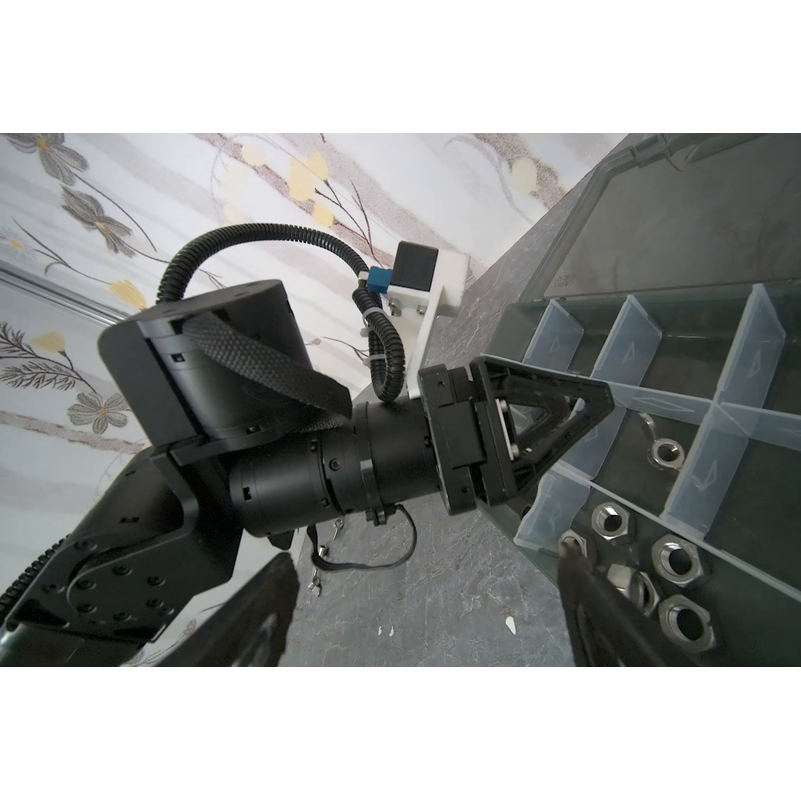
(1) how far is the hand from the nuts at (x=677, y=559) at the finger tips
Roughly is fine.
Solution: approx. 0.18 metres
